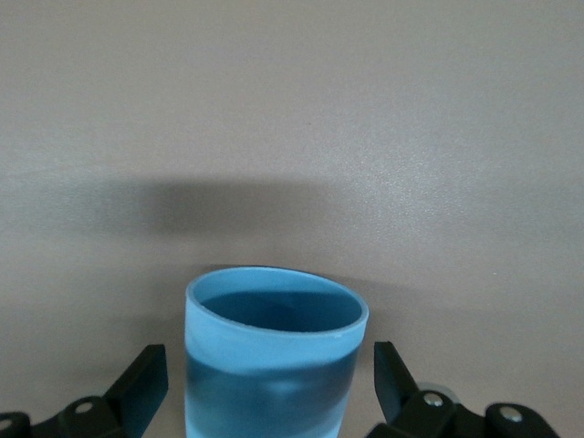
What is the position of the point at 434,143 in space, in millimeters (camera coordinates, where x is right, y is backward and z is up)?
(73, -182, 40)

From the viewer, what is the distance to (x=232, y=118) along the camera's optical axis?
0.597 ft

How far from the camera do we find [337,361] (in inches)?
5.11

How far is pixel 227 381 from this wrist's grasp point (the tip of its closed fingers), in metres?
0.041

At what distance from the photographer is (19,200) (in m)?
0.184

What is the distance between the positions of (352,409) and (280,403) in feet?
0.279

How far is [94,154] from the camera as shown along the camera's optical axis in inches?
7.20

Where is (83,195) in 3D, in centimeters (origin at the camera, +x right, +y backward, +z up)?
(-11.1, -18.4, 1.3)

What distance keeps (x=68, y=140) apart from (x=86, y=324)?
98mm

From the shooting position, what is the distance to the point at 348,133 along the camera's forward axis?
7.16 inches

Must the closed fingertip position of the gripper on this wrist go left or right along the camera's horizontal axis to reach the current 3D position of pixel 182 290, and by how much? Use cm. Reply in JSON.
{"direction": "left", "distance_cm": 4.9}

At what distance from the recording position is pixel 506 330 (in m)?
0.187

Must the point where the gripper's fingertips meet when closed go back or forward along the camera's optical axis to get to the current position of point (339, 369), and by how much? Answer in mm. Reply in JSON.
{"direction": "back", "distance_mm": 31}

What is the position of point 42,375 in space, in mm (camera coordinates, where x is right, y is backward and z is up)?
(-136, -189, -84)

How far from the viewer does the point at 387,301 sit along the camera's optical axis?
18.6 centimetres

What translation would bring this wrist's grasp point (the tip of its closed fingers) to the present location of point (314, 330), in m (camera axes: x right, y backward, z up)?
(0.021, -0.019, 0.003)

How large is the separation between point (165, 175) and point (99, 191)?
3.6 cm

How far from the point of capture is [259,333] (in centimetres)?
12.0

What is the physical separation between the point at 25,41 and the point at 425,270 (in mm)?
239

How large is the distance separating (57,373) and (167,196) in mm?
114

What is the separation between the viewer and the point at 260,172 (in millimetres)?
183

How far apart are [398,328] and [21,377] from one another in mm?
205
